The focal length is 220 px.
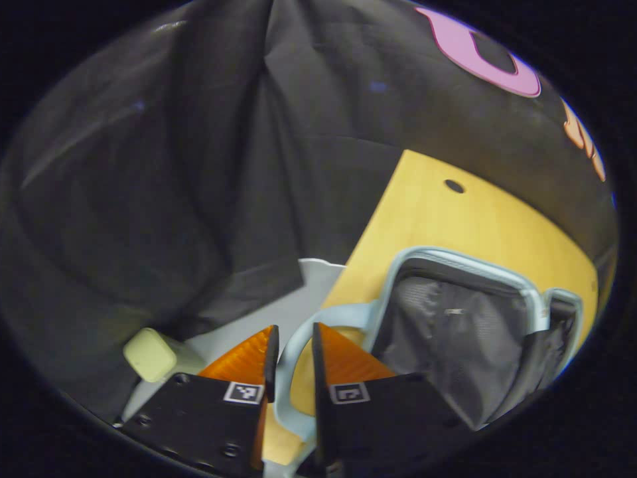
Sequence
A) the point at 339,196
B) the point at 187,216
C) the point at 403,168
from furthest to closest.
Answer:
the point at 339,196
the point at 187,216
the point at 403,168

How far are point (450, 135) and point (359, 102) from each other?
0.229m

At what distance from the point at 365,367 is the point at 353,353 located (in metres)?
0.014

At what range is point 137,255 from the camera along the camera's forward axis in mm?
427

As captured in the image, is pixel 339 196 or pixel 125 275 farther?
pixel 339 196

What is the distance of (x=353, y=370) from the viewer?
83 millimetres

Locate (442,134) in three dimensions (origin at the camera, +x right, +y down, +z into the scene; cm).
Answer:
(29.3, -27.0, 37.0)

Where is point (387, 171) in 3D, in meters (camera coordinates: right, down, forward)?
(0.193, -0.207, 0.533)

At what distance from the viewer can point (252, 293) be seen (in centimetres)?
80.3

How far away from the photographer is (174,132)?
363mm

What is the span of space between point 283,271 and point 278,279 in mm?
46

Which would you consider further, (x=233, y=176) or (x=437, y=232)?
(x=233, y=176)

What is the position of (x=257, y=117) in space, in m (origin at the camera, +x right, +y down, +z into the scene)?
(-0.161, -0.387, 0.482)

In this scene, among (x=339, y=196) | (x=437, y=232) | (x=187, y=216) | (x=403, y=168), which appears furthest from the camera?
(x=339, y=196)

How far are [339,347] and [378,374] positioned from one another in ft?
0.105

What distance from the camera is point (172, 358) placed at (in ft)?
1.413

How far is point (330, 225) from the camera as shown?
813mm

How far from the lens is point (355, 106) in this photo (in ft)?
1.353

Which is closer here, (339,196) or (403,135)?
(403,135)

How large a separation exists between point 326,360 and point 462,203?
35.1 centimetres

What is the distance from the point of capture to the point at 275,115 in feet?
1.557

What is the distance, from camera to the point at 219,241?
0.635 metres

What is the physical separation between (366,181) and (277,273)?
0.518 metres
